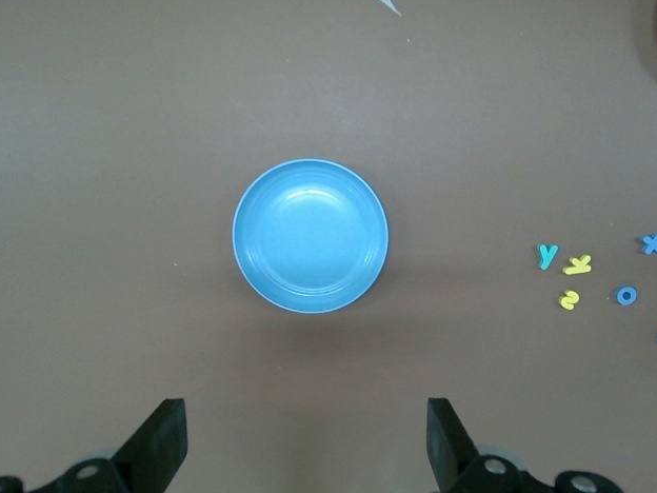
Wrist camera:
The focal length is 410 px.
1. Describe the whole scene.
A round blue plate sits empty on a plain grey-brown surface. Off to the right are several small blue, turquoise and yellow pieces shaped like letters. Two dark gripper parts reach in from the bottom corners.
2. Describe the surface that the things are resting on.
A plain, smooth grey-brown surface.
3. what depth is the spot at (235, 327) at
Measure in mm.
I'd say 564 mm.
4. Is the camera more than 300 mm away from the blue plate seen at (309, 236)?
Yep
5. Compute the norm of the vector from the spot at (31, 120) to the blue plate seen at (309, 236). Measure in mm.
roughly 389 mm
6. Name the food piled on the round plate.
There's no food; the plate is empty.
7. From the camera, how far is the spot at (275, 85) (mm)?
Its depth is about 513 mm.
